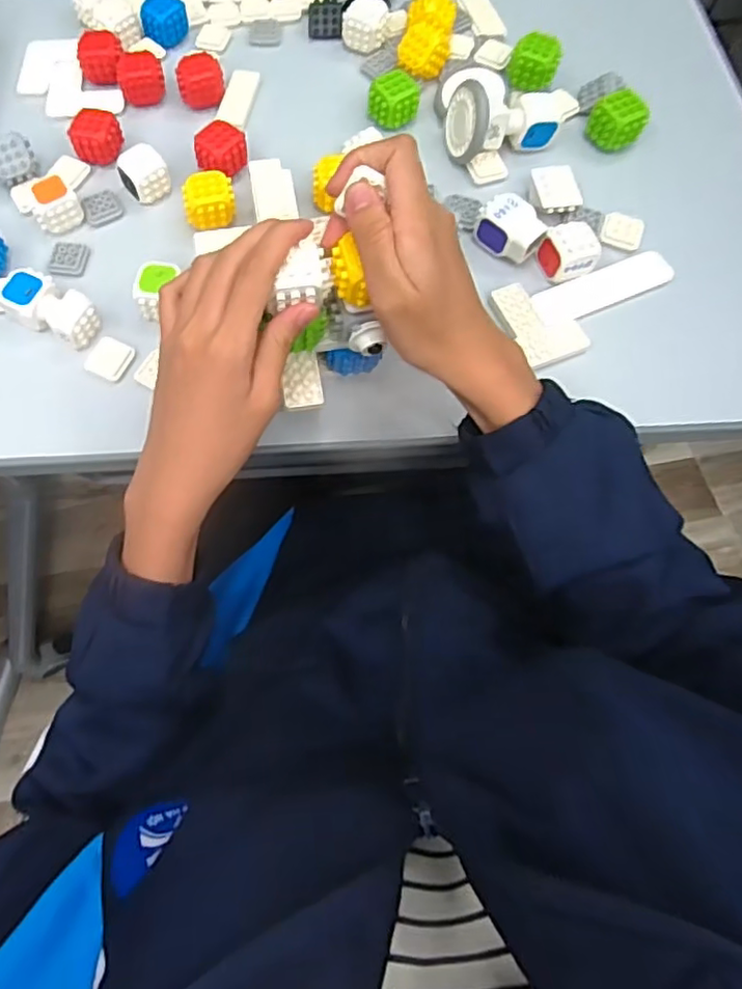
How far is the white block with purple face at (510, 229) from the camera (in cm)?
46.5
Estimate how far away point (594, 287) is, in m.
0.456
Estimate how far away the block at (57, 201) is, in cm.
49.5
